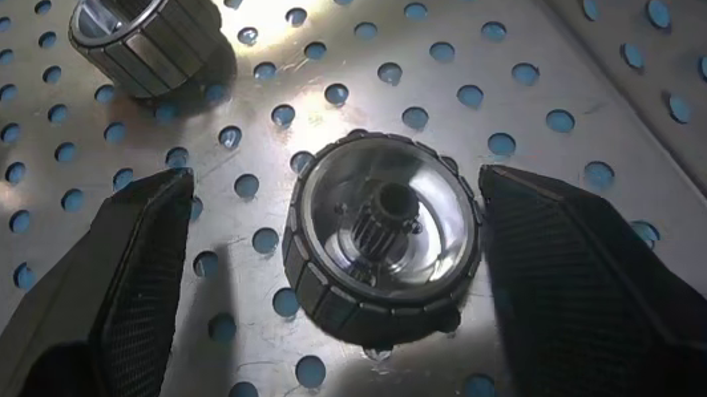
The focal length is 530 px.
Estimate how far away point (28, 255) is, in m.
0.13
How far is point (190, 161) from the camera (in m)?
0.14
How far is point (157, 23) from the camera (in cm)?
12.6
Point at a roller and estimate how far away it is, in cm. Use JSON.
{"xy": [384, 230], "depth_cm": 9.3}
